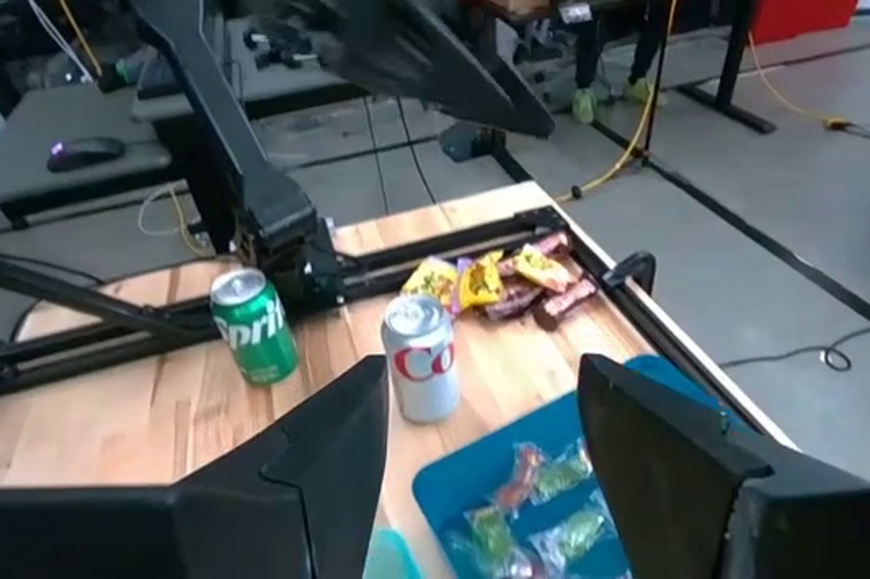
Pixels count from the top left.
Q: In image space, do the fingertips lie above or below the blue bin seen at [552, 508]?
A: In the picture, the fingertips are above the blue bin seen at [552, 508].
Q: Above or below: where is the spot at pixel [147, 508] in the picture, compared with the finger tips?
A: The spot at pixel [147, 508] appears below the finger tips in the picture.
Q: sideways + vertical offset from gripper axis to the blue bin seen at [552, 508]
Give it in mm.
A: Correction is 81 mm to the right and 270 mm down.
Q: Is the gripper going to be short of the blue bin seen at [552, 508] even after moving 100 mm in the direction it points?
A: Yes.
